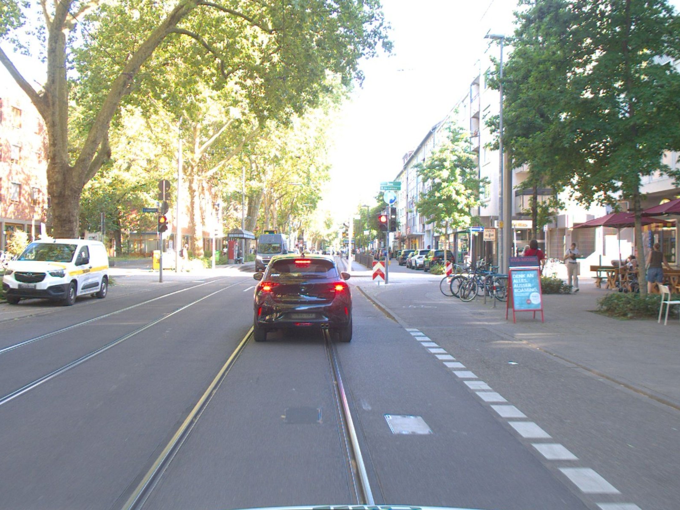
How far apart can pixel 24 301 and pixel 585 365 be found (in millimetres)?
16350

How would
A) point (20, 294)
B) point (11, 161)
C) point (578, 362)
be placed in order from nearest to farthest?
1. point (578, 362)
2. point (20, 294)
3. point (11, 161)

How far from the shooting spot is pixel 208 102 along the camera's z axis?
136 ft

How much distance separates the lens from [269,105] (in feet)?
97.2

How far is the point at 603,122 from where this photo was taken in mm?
15976

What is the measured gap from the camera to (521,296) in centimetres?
1523

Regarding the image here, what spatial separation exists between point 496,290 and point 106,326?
11.7 m

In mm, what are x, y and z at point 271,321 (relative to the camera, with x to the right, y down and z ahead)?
(-1098, 1025, 11006)

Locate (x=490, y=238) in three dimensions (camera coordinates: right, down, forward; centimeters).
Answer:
(1073, -116, 4921)

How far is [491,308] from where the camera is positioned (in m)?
17.7

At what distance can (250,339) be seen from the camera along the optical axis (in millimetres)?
12188

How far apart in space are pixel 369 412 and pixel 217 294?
699 inches

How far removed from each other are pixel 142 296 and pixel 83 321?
8408 mm

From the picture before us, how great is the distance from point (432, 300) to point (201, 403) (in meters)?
13.8

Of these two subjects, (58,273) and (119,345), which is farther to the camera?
(58,273)

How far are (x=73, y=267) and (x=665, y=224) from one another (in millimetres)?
21173

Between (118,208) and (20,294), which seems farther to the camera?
(118,208)

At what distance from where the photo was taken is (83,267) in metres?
19.9

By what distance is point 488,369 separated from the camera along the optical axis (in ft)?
30.3

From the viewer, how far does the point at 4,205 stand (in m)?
54.4

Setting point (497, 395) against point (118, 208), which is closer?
point (497, 395)

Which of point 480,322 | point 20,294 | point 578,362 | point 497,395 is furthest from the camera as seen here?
point 20,294

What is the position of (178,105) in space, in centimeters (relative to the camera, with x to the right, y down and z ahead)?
(-735, -649, 3108)
